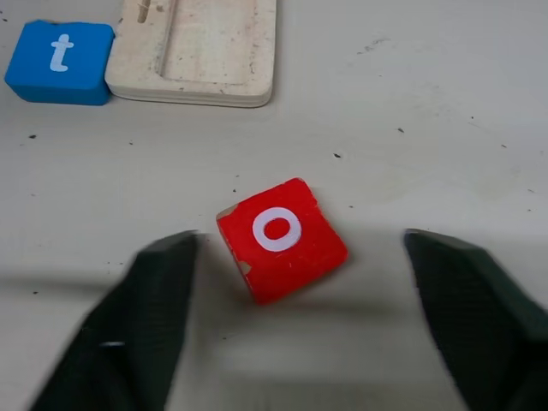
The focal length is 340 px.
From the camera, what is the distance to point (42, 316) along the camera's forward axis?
9.2 centimetres

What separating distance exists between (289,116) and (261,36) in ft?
0.119

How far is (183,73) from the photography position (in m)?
0.124

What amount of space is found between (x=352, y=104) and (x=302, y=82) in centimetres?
2.0

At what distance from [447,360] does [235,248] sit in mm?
59

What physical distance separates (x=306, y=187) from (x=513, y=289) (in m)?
0.057

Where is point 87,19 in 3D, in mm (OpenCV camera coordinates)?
(-73, -75, 133)

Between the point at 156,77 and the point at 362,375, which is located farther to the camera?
the point at 156,77

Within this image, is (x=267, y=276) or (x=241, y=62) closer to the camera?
(x=267, y=276)

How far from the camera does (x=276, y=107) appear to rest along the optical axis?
0.401ft

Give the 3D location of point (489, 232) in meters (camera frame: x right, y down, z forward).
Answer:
(0.071, 0.009, 0.108)

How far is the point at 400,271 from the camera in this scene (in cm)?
10.1

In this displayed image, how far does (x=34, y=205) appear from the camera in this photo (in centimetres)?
10.4

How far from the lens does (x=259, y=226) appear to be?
98mm

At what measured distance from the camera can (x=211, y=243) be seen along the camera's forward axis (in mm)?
102

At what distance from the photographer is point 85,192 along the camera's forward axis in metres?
0.106

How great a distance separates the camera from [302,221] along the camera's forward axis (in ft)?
0.327

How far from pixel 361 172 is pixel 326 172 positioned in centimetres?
1.2

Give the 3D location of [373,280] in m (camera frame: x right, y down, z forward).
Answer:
(0.031, 0.022, 0.100)

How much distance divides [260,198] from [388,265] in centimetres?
4.4

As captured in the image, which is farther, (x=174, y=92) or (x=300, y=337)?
(x=174, y=92)
